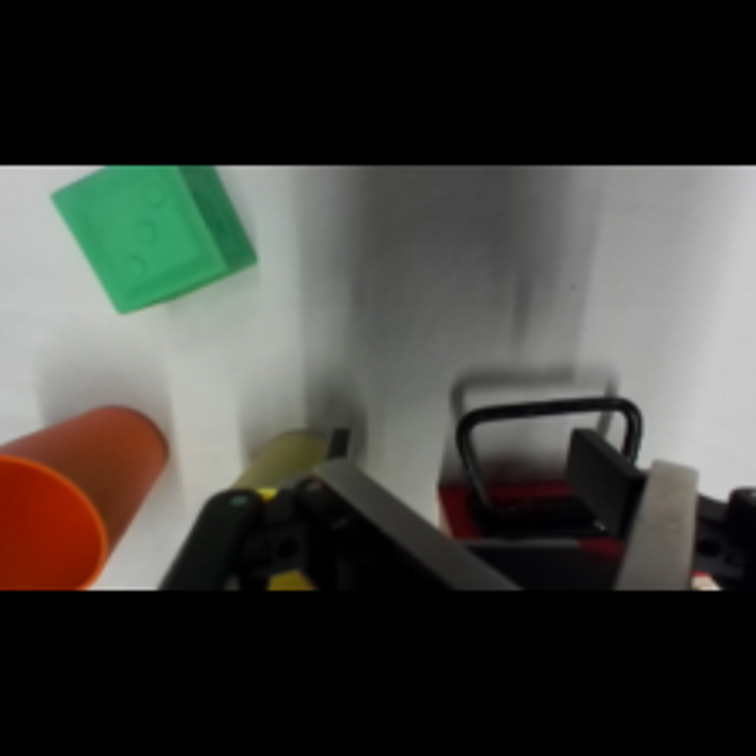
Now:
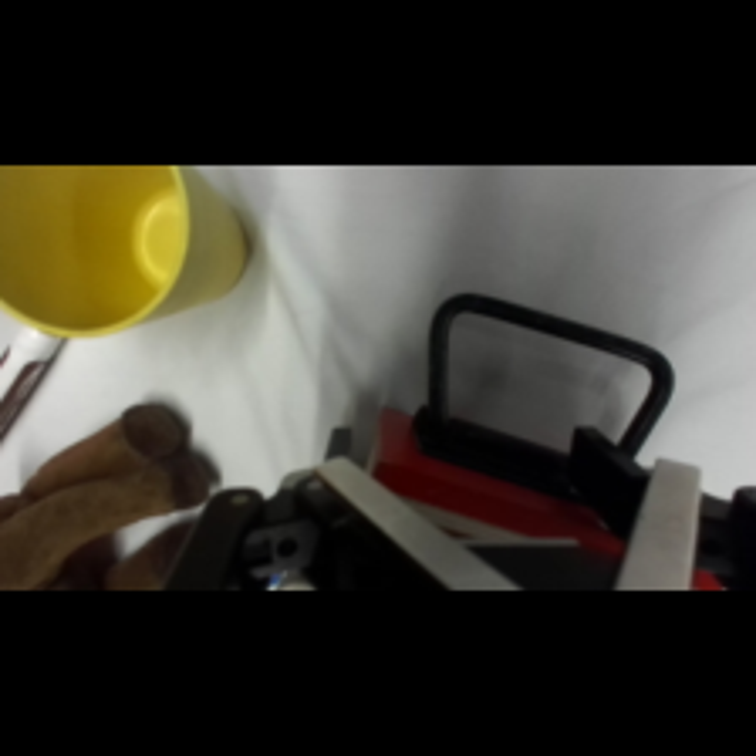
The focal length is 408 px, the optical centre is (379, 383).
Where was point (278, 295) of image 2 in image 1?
hidden
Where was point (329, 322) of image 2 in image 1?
hidden
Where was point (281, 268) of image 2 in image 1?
hidden
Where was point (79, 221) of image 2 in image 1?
hidden
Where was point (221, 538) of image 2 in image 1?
on the gripper
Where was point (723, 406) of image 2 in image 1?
hidden
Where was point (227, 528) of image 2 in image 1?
on the gripper
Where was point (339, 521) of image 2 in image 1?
on the gripper
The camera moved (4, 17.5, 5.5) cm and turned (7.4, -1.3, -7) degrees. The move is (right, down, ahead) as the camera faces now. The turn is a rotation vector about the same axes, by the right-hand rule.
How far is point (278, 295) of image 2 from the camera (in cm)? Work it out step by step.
In image 1: hidden, so can't triangulate
Estimated depth ≈ 20.6 cm
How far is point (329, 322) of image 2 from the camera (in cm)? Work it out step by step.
In image 1: hidden, so can't triangulate
Estimated depth ≈ 20.7 cm
